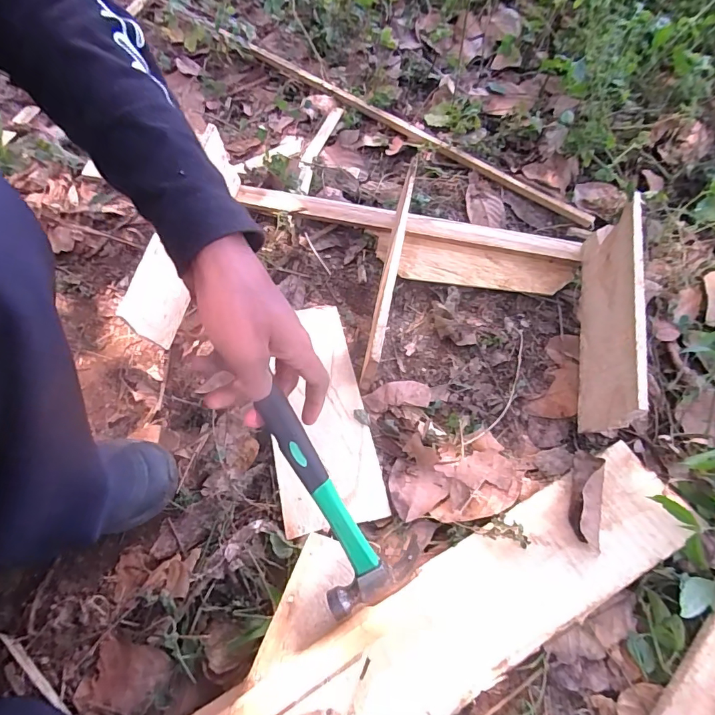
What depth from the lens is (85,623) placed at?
1.481ft

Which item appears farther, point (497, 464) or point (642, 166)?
point (642, 166)

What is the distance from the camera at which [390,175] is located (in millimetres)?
777

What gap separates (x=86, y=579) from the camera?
478 mm

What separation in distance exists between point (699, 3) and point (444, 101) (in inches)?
25.46

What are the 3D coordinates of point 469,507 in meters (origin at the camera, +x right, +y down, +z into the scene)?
(0.127, 0.170, 0.489)

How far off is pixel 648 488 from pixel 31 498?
2.045 feet

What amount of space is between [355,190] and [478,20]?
2.089 feet

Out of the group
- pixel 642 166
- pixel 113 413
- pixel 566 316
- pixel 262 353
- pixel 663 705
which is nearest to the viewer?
pixel 262 353

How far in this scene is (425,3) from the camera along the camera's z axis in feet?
3.43

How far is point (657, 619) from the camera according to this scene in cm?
43.8

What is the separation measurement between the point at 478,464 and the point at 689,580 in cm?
23.1

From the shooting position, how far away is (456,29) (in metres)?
1.03

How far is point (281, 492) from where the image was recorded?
1.629ft

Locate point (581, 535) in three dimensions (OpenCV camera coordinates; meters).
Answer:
(0.246, 0.195, 0.474)

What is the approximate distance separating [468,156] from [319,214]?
313mm

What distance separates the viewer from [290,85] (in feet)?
2.94

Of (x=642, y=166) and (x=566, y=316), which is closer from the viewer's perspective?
(x=566, y=316)

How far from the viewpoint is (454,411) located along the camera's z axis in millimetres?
575

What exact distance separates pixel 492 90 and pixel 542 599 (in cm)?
95.0

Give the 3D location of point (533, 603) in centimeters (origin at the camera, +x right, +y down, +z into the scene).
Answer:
(18.1, 25.3, 44.5)

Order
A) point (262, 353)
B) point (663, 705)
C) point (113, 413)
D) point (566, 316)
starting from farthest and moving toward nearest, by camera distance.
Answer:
point (566, 316) → point (113, 413) → point (663, 705) → point (262, 353)

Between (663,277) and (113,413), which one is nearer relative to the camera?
(113,413)
